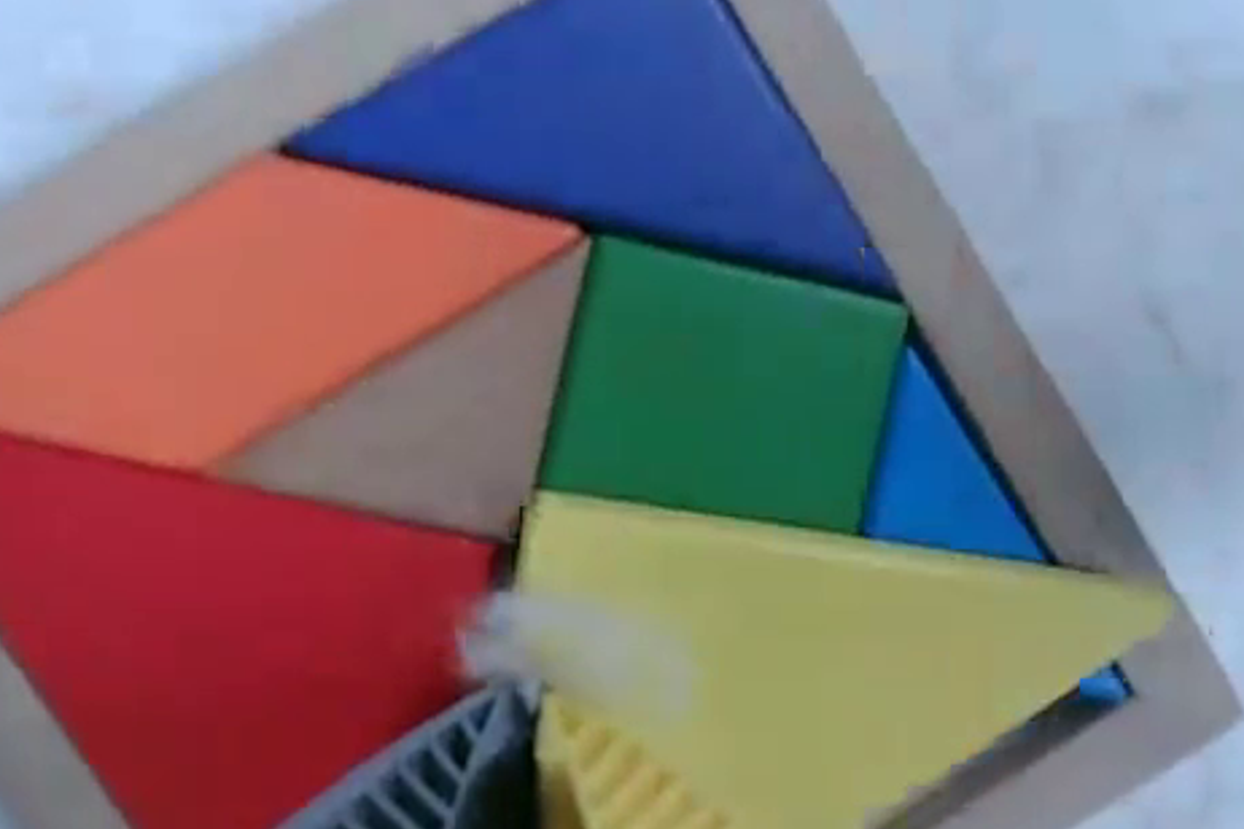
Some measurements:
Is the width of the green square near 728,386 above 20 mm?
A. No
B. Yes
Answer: B
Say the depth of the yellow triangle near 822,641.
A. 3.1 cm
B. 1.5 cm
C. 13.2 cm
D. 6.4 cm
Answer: C
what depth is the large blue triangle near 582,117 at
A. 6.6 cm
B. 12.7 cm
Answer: B
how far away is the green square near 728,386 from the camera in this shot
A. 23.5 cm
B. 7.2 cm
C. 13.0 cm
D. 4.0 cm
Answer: C
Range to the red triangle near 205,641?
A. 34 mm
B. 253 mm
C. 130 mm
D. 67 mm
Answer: C
